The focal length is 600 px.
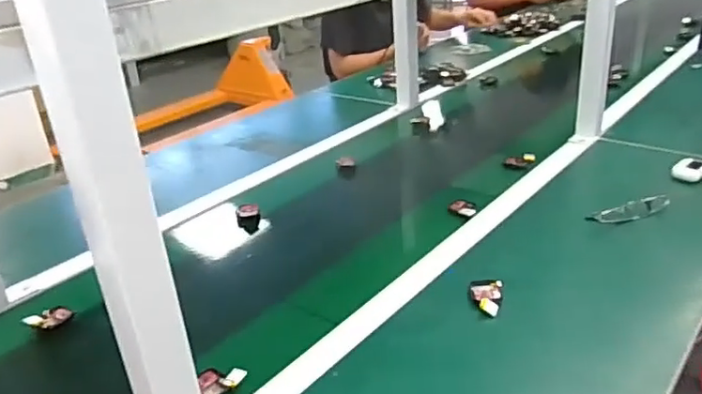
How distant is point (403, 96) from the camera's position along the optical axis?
4.485 feet

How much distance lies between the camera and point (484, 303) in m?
0.709

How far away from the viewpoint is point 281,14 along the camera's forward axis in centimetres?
52.4

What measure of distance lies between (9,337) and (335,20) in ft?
4.412

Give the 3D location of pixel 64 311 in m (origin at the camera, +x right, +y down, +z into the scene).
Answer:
(-0.365, 0.146, 0.764)

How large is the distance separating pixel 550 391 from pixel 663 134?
85.6 centimetres

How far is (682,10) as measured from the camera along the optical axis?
7.607 ft

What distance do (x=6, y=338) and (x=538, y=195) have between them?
784mm

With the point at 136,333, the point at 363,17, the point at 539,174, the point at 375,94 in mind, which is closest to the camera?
the point at 136,333

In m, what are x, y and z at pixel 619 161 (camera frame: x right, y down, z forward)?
(0.462, -0.061, 1.033)

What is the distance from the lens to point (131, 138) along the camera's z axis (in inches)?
16.10

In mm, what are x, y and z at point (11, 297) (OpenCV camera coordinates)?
(-456, 136, 807)

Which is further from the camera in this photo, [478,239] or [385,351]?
[478,239]

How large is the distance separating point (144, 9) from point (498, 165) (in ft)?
2.501

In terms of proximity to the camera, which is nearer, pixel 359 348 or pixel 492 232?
pixel 359 348

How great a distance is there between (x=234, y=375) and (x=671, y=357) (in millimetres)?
458

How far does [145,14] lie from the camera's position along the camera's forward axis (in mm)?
437

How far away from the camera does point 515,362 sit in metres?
0.651

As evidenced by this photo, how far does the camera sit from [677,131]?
4.023ft

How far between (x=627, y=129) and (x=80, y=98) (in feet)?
4.017

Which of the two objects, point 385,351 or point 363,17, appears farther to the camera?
point 363,17

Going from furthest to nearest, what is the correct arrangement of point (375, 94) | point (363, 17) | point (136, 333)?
point (363, 17)
point (375, 94)
point (136, 333)

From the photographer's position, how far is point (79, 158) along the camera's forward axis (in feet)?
1.288
